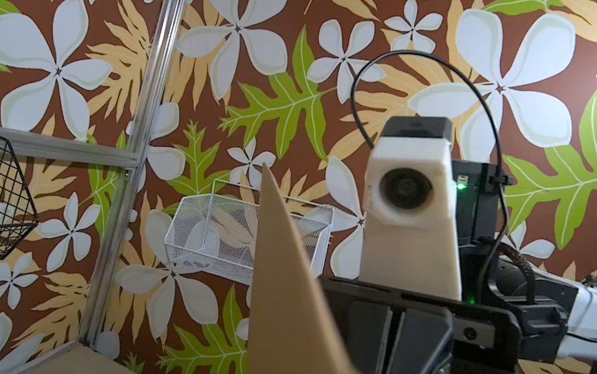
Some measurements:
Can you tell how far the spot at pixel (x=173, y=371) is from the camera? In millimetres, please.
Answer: ~773 millimeters.
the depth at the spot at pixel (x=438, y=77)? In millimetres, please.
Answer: ~661 millimeters.
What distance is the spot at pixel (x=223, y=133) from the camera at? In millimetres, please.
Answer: ~756 millimeters.
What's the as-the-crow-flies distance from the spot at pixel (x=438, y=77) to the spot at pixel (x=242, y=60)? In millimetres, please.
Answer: ~373 millimeters.
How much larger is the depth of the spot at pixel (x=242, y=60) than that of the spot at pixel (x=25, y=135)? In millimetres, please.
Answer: ~225 millimeters.
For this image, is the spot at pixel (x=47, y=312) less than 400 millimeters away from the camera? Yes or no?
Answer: No.
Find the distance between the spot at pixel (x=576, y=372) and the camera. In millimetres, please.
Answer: ~608 millimeters.
